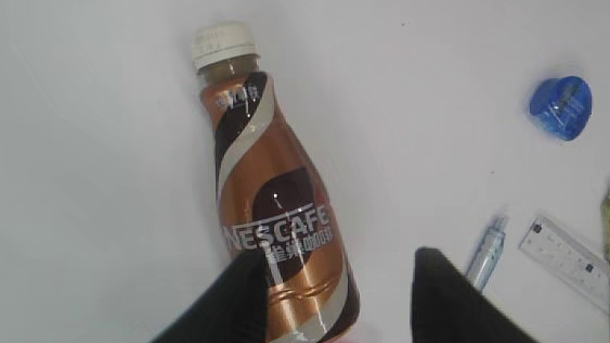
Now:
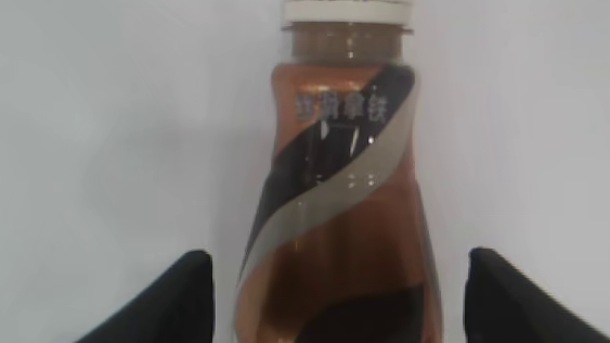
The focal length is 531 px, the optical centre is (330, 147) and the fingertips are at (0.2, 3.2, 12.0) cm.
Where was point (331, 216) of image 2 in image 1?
[248, 148]
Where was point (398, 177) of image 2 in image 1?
[275, 120]
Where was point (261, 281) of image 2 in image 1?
[228, 191]
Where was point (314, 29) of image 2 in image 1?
[213, 67]
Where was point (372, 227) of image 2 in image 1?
[270, 146]
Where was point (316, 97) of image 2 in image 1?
[224, 96]
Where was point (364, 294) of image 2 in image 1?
[276, 176]
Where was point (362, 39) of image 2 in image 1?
[236, 64]
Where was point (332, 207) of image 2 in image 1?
[248, 143]
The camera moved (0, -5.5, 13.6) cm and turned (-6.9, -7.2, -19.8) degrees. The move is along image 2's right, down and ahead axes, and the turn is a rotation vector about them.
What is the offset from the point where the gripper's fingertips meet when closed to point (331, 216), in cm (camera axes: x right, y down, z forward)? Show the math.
In image 1: (248, 148)
Lens distortion: small
With the camera's turn undone = (248, 148) rotated by (6.9, 7.2, 19.8) degrees = (329, 69)
Shift in y = 69 − 216 = -147 px
Pixels from centre = 69 − 147 = -78 px
Depth = (focal length × move down − pixels from centre × move ahead) ÷ shift = (531 × (-5.5) − (-78) × 13.6) ÷ (-147) = (-2920.5 − (-1060.8)) ÷ (-147) = -1859.7 ÷ (-147) = 12.7 cm
Right of the camera = (x − centre x) × depth ÷ focal length = (331 − 330) × 12.7 ÷ 531 = 0.0 cm
Down from the camera = (y − centre y) × depth ÷ focal length = (216 − 147) × 12.7 ÷ 531 = 1.7 cm
Offset = (right, down, depth) − fingertips = (0.0, 1.7, 12.7) − (0.2, 3.2, 12.0) = (-0.2, -1.5, 0.7) cm
Between the fingers? maybe
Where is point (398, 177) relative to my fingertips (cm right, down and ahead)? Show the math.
In image 1: (275, 120)
Lens distortion: small
With the camera's turn undone = (275, 120) rotated by (6.9, 7.2, 19.8) degrees = (364, 51)
Shift in y = 51 − 177 = -126 px
Pixels from centre = 51 − 147 = -96 px
Depth = (focal length × move down − pixels from centre × move ahead) ÷ shift = (531 × (-5.5) − (-96) × 13.6) ÷ (-126) = (-2920.5 − (-1305.6)) ÷ (-126) = -1614.9 ÷ (-126) = 12.8 cm
Right of the camera = (x − centre x) × depth ÷ focal length = (398 − 330) × 12.8 ÷ 531 = 1.6 cm
Down from the camera = (y − centre y) × depth ÷ focal length = (177 − 147) × 12.8 ÷ 531 = 0.7 cm
Offset = (right, down, depth) − fingertips = (1.6, 0.7, 12.8) − (0.2, 3.2, 12.0) = (1.4, -2.5, 0.8) cm
Between the fingers? no
